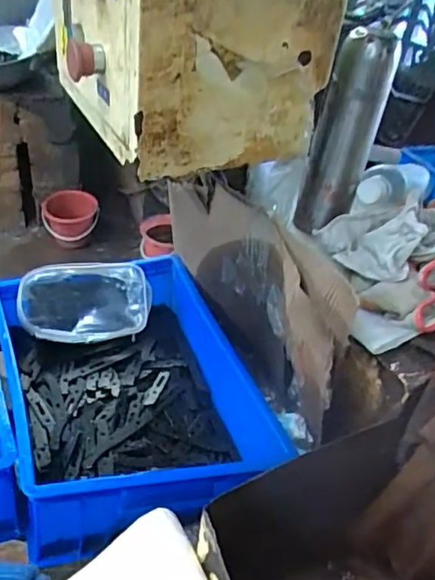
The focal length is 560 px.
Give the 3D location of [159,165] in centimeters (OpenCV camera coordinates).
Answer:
(-5.8, -11.9, 53.8)

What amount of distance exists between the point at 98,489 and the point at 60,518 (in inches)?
2.09

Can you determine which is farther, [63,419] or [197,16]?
[63,419]

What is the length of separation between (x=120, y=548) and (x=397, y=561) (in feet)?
0.950

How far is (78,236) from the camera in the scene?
2.215m

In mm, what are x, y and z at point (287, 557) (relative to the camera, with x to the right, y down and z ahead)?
(77, 307, 644)

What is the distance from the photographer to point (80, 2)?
0.567 meters

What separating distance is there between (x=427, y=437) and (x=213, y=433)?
0.322 meters

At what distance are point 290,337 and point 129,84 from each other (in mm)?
299

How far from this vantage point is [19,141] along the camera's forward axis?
6.741 ft

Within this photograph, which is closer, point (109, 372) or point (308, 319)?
point (308, 319)

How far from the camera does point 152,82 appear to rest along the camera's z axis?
48.6 cm

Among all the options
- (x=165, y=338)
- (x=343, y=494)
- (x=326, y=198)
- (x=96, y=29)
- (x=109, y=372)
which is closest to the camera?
(x=96, y=29)

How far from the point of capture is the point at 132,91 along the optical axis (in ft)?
1.660

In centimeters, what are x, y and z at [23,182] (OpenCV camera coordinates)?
(-79.6, -43.9, 220.3)

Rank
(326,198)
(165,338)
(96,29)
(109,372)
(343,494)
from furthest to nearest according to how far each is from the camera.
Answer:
(165,338)
(109,372)
(326,198)
(343,494)
(96,29)

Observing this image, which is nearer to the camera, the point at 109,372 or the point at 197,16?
the point at 197,16

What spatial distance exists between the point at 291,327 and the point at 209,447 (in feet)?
0.784

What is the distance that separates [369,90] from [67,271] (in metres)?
0.477

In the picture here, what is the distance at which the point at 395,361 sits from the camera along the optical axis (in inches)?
23.35

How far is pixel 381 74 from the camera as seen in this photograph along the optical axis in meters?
0.641

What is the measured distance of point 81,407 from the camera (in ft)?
2.438

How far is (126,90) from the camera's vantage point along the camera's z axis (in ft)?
1.698
